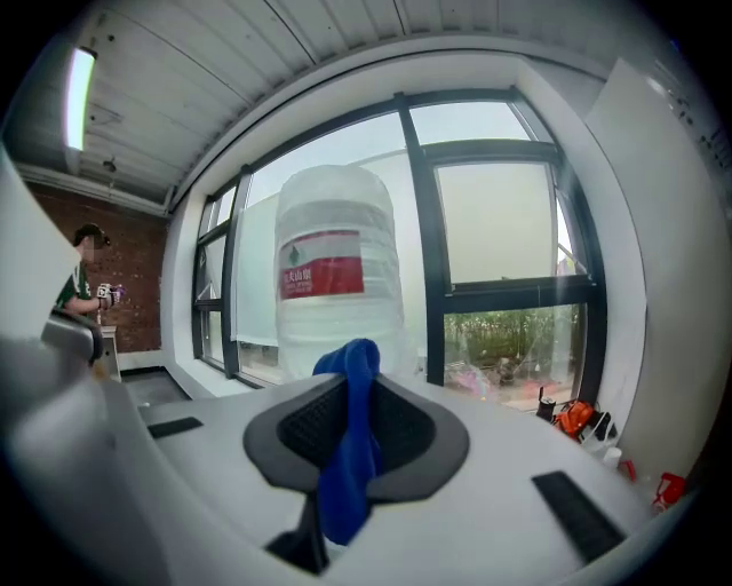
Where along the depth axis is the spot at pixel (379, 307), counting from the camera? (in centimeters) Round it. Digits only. 26
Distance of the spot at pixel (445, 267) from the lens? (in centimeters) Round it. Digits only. 76
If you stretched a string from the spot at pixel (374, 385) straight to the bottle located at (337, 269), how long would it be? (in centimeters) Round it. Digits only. 19
